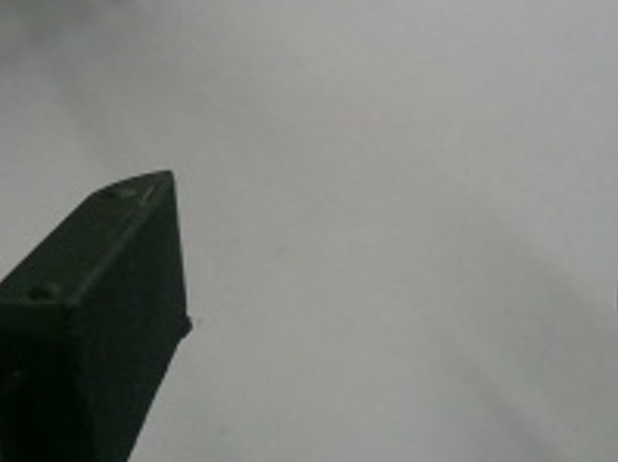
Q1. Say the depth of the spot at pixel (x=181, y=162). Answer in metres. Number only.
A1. 0.273

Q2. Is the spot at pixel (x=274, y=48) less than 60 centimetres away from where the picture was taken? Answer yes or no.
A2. yes

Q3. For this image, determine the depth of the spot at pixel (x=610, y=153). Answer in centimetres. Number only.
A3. 20.2

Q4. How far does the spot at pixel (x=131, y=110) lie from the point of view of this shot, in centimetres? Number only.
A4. 30.5

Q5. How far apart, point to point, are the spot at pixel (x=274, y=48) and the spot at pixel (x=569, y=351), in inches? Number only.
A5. 7.3

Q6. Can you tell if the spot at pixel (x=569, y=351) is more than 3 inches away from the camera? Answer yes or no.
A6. yes

